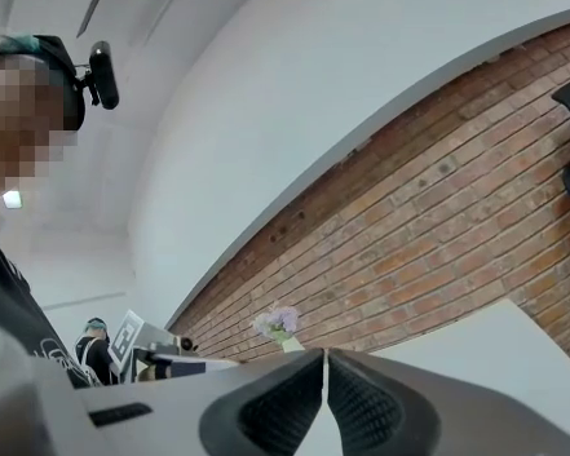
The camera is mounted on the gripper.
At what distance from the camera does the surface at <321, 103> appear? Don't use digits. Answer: twenty-five inches
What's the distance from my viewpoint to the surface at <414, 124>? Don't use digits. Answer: twenty-two inches
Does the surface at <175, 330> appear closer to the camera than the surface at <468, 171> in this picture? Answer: nope
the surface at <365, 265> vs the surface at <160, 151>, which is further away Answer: the surface at <160, 151>
